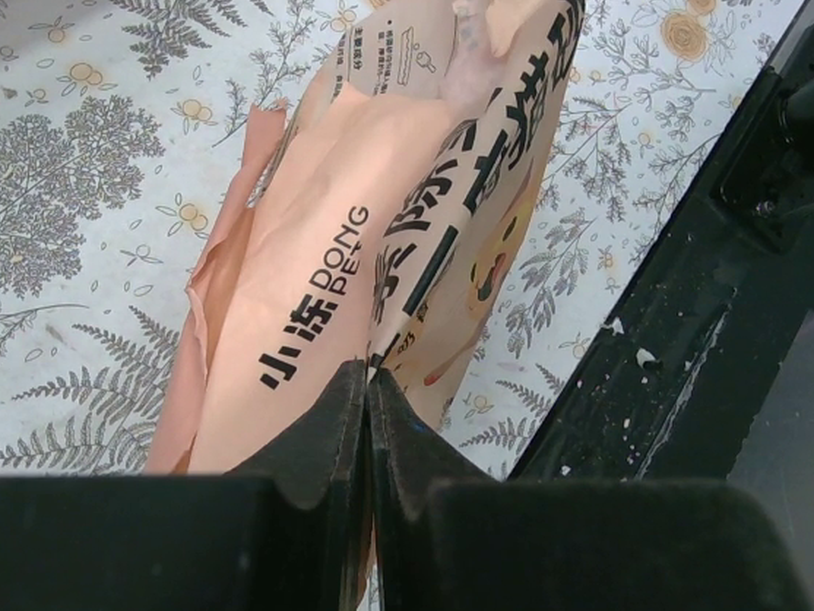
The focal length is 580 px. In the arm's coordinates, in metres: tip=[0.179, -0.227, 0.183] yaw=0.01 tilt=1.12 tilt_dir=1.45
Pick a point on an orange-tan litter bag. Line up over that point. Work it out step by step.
Orange-tan litter bag: at (370, 231)
Spot straight below the gripper: (291, 409)
Gap right in the picture ~ 0.006 m
Gap up in the picture ~ 0.049 m
Picture right, in the arm's axes = (cos(yaw), sin(yaw)) = (cos(0.01), sin(0.01)) = (1.000, 0.010)
Picture up, in the arm's axes = (-sin(yaw), cos(yaw)) = (-0.010, 1.000)
Move = gap right * picture right + gap up * picture up = 0.006 * (1.000, 0.010) + 0.049 * (-0.010, 1.000) = (0.006, 0.049) m
Target = tip + move = (0.179, -0.227) + (0.006, 0.049) = (0.185, -0.178) m
Distance to move = sqrt(0.006**2 + 0.049**2) = 0.049 m
Lined up already (within 0.02 m)? 0.049 >= 0.02, so no
